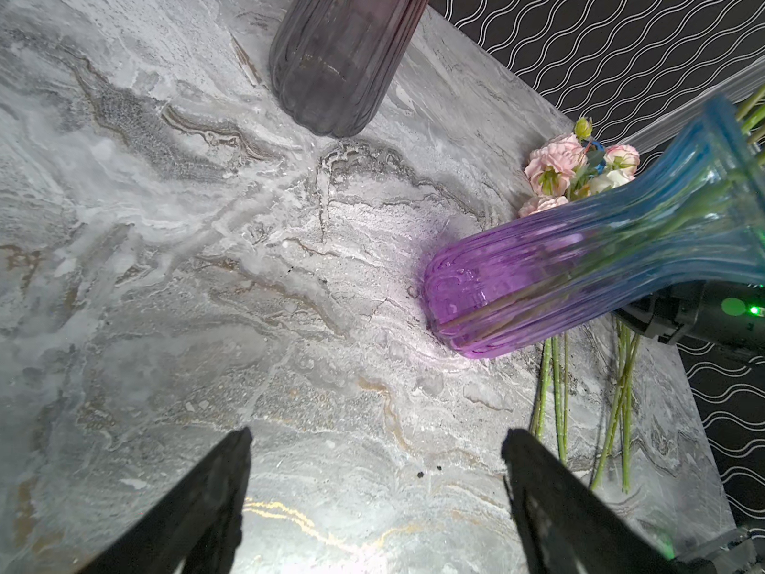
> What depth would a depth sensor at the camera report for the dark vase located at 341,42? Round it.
0.24 meters
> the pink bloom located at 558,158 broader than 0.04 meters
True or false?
true
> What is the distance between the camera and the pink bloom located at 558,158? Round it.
0.48 meters
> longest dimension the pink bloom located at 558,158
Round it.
0.10 meters
